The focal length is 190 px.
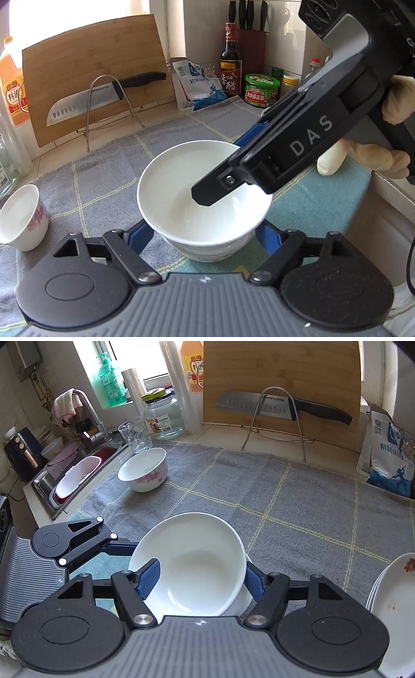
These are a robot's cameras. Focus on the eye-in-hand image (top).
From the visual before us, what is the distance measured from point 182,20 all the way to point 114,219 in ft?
1.818

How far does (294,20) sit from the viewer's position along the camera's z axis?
39.8cm

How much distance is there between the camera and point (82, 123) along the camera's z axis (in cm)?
35.3

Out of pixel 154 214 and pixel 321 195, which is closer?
pixel 154 214

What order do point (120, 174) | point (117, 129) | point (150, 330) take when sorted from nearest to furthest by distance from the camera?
1. point (150, 330)
2. point (120, 174)
3. point (117, 129)

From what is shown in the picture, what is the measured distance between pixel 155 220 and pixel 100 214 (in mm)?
159

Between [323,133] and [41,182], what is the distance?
45.8 cm

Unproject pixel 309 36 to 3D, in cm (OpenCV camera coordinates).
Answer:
(31.1, -41.0, 40.7)

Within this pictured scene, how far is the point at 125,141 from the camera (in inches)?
15.52

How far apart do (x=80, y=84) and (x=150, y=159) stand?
0.794ft

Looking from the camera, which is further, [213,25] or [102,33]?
[213,25]

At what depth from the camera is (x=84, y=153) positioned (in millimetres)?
374

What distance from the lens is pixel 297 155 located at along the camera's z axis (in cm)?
7.0

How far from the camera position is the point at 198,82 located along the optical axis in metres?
0.491

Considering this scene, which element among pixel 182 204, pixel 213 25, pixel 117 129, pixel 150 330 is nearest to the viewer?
pixel 150 330

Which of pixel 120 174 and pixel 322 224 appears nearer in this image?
pixel 322 224

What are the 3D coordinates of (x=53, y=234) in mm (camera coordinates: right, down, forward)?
(-226, 91, 214)

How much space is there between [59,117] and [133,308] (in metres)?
0.432

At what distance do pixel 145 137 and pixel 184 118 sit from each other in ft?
0.378

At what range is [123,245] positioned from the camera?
0.272 ft

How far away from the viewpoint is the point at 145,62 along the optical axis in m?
0.399

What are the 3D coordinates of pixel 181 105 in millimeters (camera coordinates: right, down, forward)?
(-67, -191, 518)

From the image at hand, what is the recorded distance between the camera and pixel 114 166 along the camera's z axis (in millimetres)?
331
